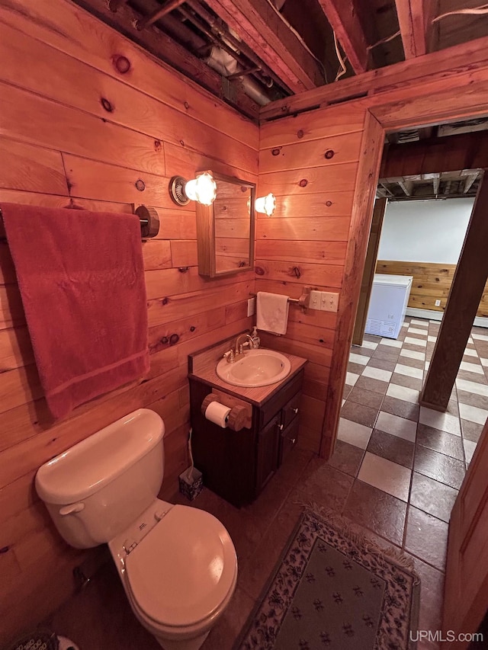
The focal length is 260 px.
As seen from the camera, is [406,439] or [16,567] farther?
[406,439]

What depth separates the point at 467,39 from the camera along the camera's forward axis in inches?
47.6

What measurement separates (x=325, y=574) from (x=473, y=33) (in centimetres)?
258

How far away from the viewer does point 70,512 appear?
2.89 feet

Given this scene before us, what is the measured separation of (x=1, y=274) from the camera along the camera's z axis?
2.54 ft

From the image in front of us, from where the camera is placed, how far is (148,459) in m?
1.10

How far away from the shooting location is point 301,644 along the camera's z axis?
1051 mm

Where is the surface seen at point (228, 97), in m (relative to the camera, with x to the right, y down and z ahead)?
(-0.08, -1.17, 1.35)

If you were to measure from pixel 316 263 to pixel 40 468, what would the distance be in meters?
1.62

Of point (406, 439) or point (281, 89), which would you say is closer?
point (281, 89)

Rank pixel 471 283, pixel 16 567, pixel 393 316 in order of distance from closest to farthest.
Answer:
pixel 16 567 < pixel 471 283 < pixel 393 316

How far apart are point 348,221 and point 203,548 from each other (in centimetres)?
166

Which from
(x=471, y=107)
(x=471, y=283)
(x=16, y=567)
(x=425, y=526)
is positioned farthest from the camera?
(x=471, y=283)

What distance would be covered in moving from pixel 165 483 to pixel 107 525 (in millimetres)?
593

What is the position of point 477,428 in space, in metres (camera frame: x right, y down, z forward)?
(1.99, 0.88, 2.25)

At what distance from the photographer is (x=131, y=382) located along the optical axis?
1.21 meters

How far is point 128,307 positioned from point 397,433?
2299mm

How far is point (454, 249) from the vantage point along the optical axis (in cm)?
475

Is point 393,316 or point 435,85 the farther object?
point 393,316

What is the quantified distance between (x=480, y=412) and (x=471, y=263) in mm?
1399

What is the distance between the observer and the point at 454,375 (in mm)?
2346

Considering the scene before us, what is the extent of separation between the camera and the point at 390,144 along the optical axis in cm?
222

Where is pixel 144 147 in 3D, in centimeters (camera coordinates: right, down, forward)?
(-40, -71, 106)
